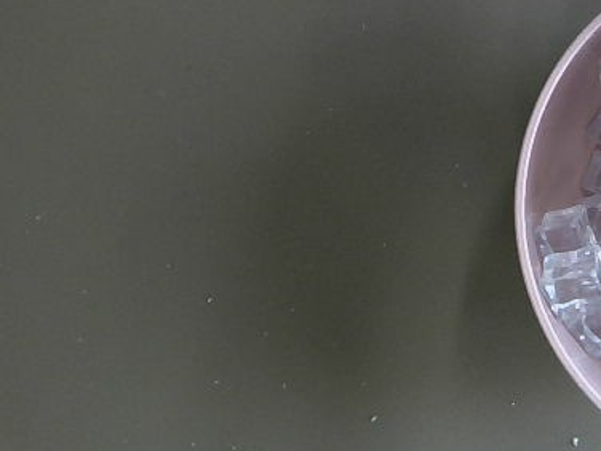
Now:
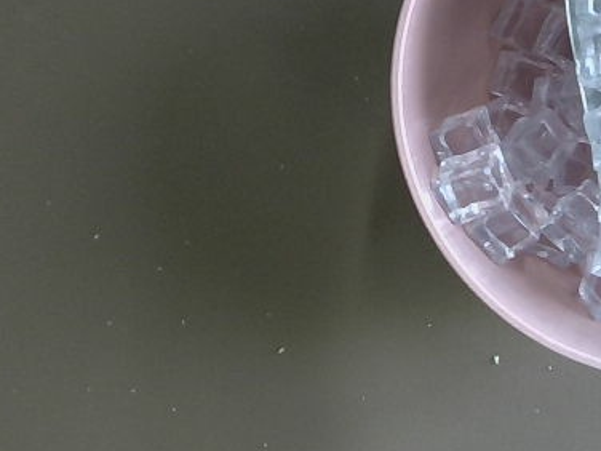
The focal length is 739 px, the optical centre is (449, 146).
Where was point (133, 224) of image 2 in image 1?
[244, 291]
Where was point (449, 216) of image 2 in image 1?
[552, 309]
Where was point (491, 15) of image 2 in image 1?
[590, 117]
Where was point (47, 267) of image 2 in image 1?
[163, 327]
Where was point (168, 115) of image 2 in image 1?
[283, 192]
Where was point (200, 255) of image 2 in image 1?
[304, 323]
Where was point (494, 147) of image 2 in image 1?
[596, 249]
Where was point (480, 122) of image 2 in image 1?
[581, 222]
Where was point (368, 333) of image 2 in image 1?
[455, 407]
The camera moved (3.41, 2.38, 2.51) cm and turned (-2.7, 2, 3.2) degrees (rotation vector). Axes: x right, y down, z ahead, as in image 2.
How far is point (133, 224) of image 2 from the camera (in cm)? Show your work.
In image 1: (244, 291)
Lens distortion: small
Without the rotation = (244, 291) rotated by (2.7, -2, -3.2) degrees = (225, 268)
Parallax in x = 225 - 133 = 92 px
Pixels from centre = 225 - 449 = -224 px
Depth = (focal length · move right - pixels from centre · move ahead) / parallax = (739 · 3.41 - (-224) · 2.51) / 92 = (2519.99 - (-562.24)) / 92 = 3082.23 / 92 = 33.5 cm
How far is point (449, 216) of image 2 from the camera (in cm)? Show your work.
In image 1: (552, 309)
Lens distortion: small
Without the rotation = (552, 309) rotated by (2.7, -2, -3.2) degrees = (533, 267)
Parallax in x = 533 - 449 = 84 px
Pixels from centre = 533 - 449 = 84 px
Depth = (focal length · move right - pixels from centre · move ahead) / parallax = (739 · 3.41 - 84 · 2.51) / 84 = (2519.99 - 210.84) / 84 = 2309.15 / 84 = 27.5 cm
